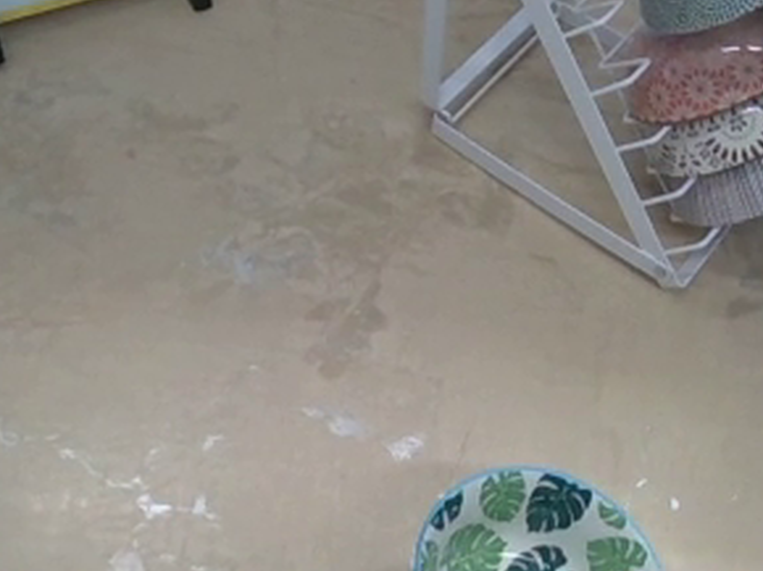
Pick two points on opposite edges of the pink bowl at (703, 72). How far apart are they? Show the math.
Physical span ≈ 4.0 cm
Opposite edges: (714, 30), (736, 103)
Span in pixels = sqrt((736 - 714)^2 + (103 - 30)^2) = 76 px
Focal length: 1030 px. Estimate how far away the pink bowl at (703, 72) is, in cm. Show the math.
Depth = focal length * physical span / span in pixels = 1030 * 4.0 / 76 = 54.2 cm
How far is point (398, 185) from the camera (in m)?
0.655
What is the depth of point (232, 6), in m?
0.702
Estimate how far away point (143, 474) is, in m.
0.545
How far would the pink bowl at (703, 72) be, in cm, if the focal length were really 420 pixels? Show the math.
Depth = focal length * physical span / span in pixels = 420 * 4.0 / 76 = 22.1 cm
